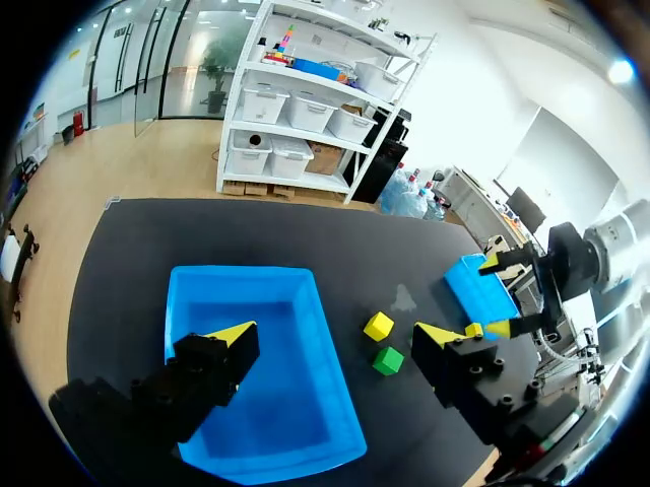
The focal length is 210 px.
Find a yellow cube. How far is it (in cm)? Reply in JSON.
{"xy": [378, 329], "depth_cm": 29.2}
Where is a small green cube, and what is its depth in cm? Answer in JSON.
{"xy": [389, 359], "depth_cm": 26.5}
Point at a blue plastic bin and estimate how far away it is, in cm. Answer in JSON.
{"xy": [287, 426], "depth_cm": 18.0}
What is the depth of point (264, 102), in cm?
104.1
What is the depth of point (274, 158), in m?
1.391
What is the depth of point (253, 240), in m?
0.344
